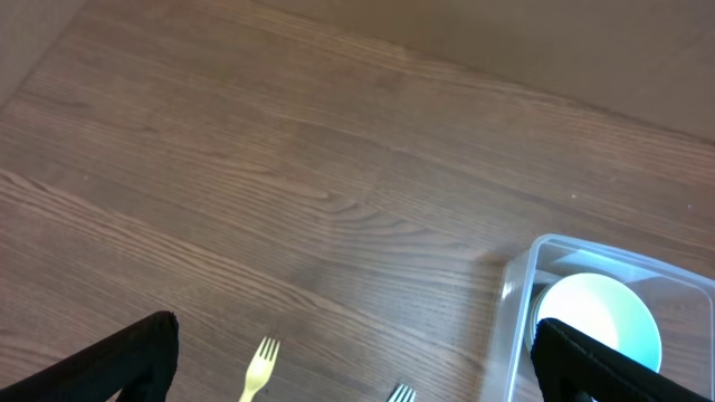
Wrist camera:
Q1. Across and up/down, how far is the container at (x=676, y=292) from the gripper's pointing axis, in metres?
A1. You'd move 0.319m right and 0.168m down.

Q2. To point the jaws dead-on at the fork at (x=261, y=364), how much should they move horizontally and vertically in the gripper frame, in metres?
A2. It's 0.107m left and 0.264m down.

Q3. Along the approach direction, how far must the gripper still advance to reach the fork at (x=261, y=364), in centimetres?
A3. It's 20.8cm.

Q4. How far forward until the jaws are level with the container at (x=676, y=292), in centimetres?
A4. 21.4cm in the pointing direction.

